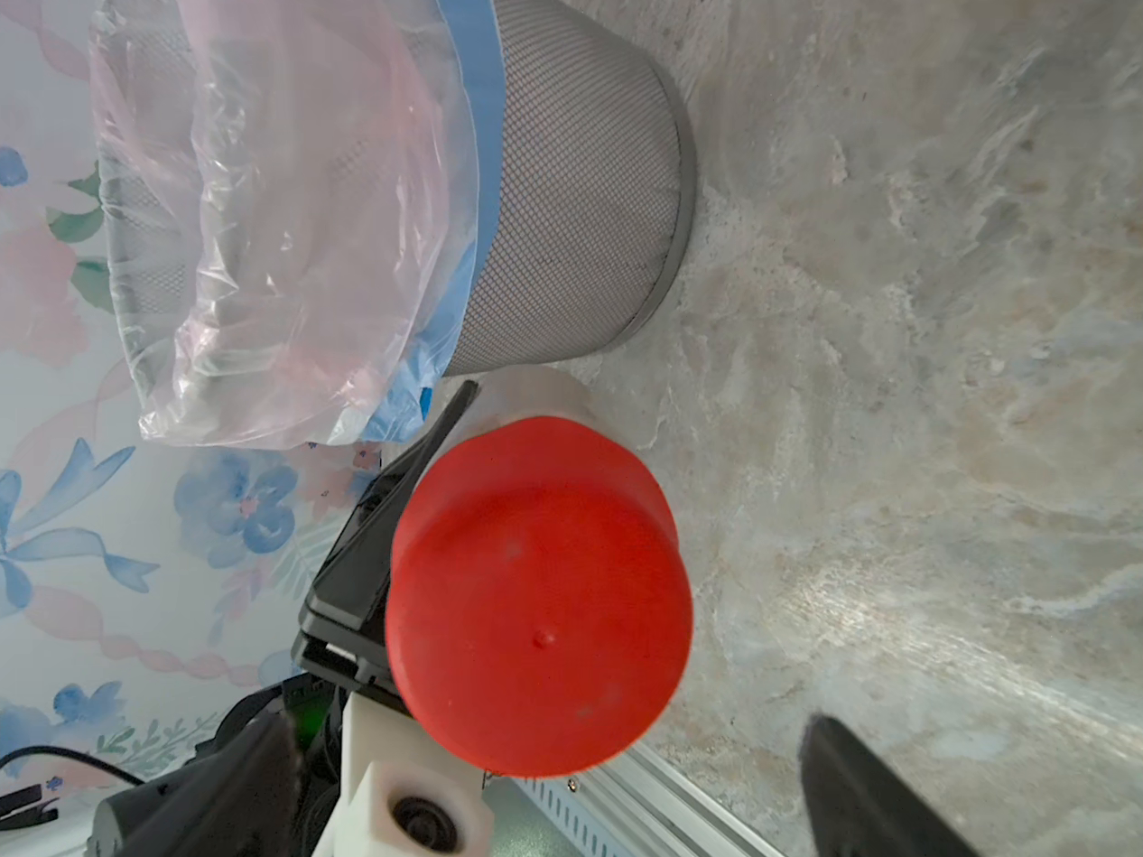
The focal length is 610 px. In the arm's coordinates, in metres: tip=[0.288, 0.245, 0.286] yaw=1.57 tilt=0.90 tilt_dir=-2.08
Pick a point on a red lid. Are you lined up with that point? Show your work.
Red lid: at (542, 620)
Going straight down, the gripper lands at: (689, 673)
Offset right in the image ≈ -0.019 m
Offset up in the image ≈ 0.010 m
Image right, in the arm's axes = (cos(yaw), sin(yaw)) = (cos(1.57), sin(1.57)) = (0.001, 1.000)
Image up, in the arm's axes = (-sin(yaw), cos(yaw)) = (-1.000, 0.001)
Move = offset right × image right + offset up × image up = -0.019 × (0.001, 1.000) + 0.010 × (-1.000, 0.001) = (-0.010, -0.019) m
Target = tip + move = (0.288, 0.245) + (-0.010, -0.019) = (0.278, 0.226) m
Distance to move = √((-0.010)² + (-0.019)²) = 0.021 m
Lined up (within 0.02 m)? 0.021 ≥ 0.02, so no
